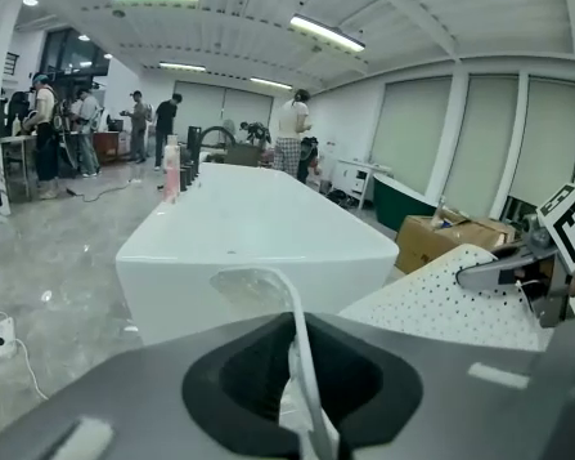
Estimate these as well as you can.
distance from the surface at (452, 200) to the surface at (365, 233), in meters? Straight line: 2.82 m.
distance from the surface at (430, 213) to the surface at (409, 263), in meters? Straight line: 1.04 m.
distance from the surface at (394, 195) to the surface at (368, 170), in meters? Straight line: 0.95 m.
what is distance of the surface at (430, 213) to the camera
[meters] About 2.05 m.
Is the surface at (160, 275) farther from the camera than the surface at (409, 263)? no
Depth-wise, which is further back, the surface at (365, 233) or the surface at (394, 195)? It would be the surface at (394, 195).
Is the surface at (368, 170) nearer to the camera than the surface at (452, 200), or the other way round? I'd say the surface at (452, 200).
